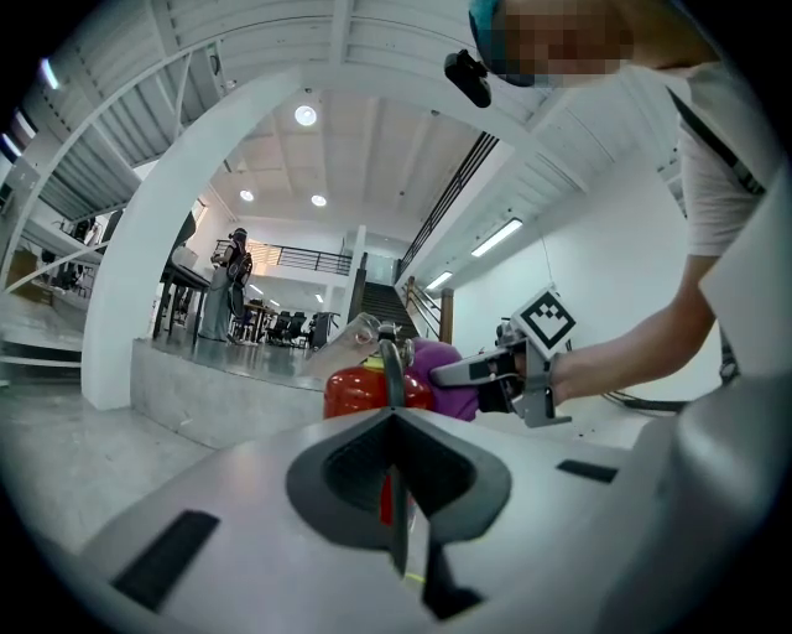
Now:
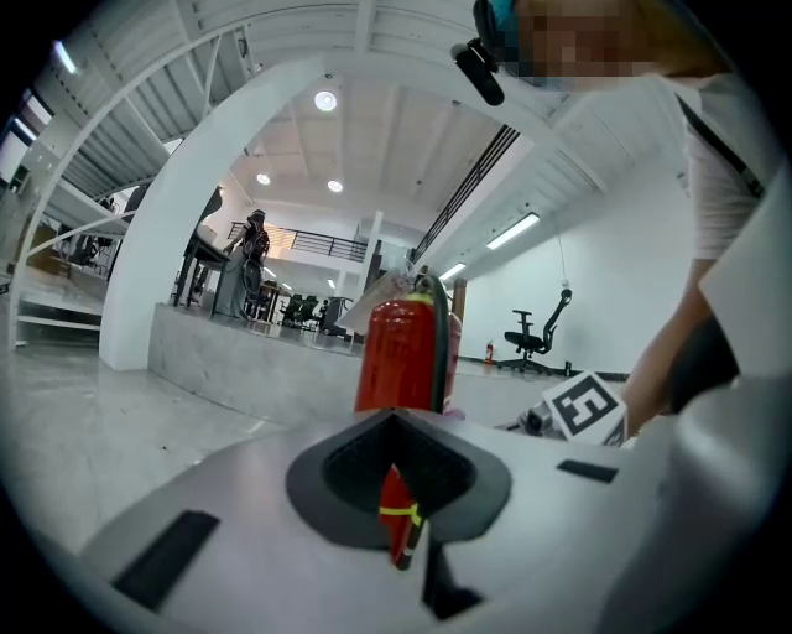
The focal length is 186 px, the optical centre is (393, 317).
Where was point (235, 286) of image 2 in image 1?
[219, 308]
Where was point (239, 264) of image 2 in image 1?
[223, 285]
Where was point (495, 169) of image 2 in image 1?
[476, 176]
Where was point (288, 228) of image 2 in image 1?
[273, 244]
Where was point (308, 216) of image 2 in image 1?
[293, 231]
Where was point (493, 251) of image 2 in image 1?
[478, 259]
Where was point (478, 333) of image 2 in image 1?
[468, 341]
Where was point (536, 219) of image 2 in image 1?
[519, 224]
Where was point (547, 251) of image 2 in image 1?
[532, 255]
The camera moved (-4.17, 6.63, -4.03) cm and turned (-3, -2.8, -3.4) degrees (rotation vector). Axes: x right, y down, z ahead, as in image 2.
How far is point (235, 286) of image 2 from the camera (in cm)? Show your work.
Match in image 1: (219, 308)
Lens distortion: too large to triangulate
Depth ≈ 192.4 cm
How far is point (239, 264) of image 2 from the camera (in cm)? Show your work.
Match in image 1: (223, 285)
Lens distortion: too large to triangulate
Depth ≈ 191.6 cm
